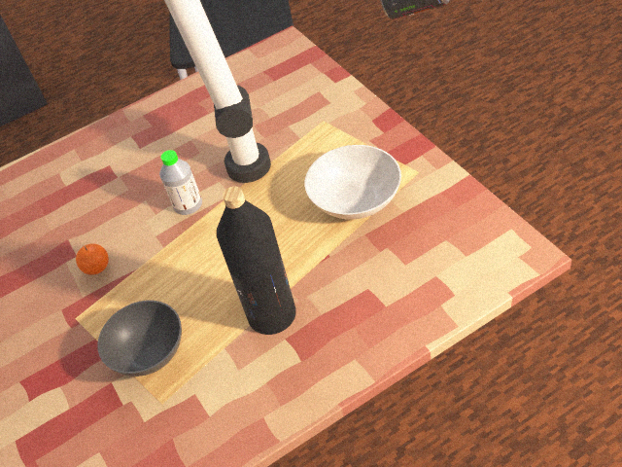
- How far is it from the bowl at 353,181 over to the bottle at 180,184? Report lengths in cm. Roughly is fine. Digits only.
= 34
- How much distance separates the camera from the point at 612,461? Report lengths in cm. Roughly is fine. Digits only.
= 191
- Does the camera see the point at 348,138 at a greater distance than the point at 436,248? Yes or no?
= Yes
